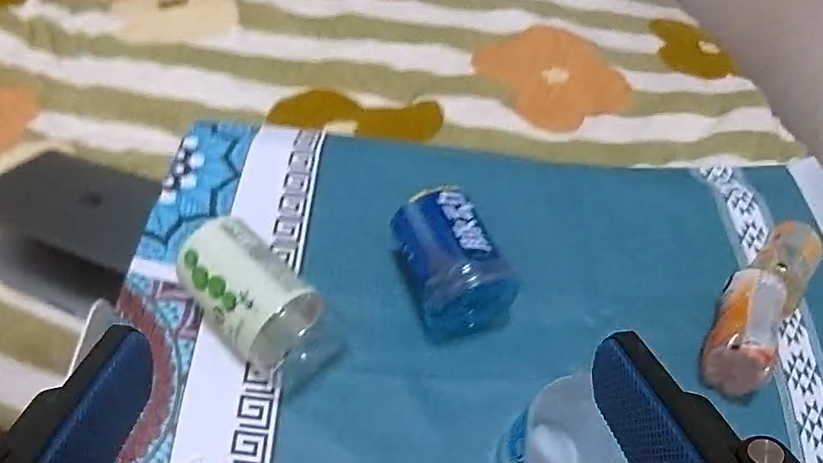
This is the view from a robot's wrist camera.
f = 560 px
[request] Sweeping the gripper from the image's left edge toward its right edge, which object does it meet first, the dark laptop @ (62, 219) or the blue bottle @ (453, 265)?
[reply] The dark laptop.
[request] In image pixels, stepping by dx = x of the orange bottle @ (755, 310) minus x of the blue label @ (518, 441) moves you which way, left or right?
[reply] Right.
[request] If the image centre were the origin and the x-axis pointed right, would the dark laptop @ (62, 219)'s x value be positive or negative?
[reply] Negative.
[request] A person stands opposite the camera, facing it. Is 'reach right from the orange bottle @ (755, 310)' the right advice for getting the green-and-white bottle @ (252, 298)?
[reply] Yes.
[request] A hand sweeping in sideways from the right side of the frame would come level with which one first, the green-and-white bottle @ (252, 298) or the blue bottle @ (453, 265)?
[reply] The blue bottle.
